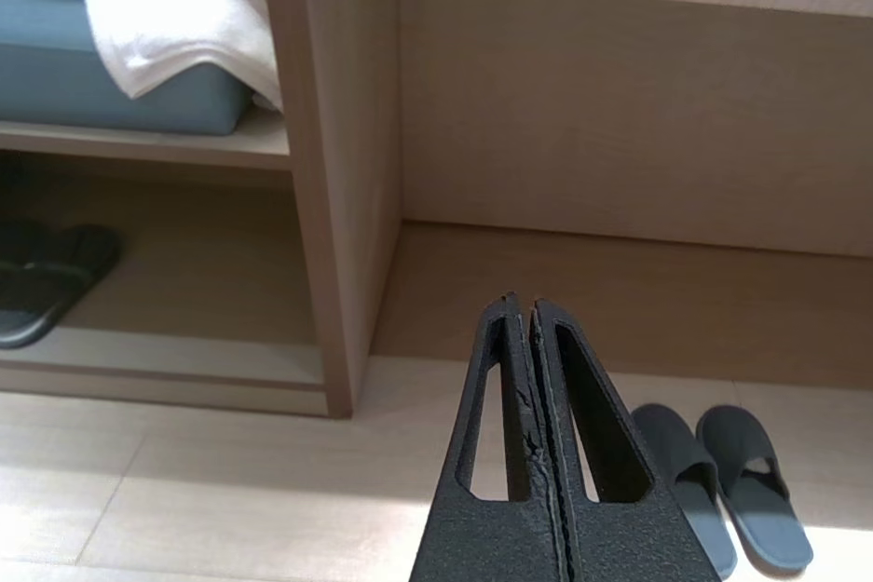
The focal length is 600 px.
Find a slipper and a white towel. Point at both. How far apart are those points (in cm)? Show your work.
Slipper: at (686, 464), depth ~ 80.3 cm
White towel: at (160, 35), depth ~ 56.3 cm
Difference in the image plane ~ 73.7 cm
Depth difference = 80.3 - 56.3 = 24.0 cm
Distance = sqrt(difference in the image plane**2 + depth difference**2) = sqrt(73.7**2 + 24.0**2) = 77.5 cm
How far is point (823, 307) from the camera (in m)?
1.149
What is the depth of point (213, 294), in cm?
96.9
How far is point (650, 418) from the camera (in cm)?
89.9
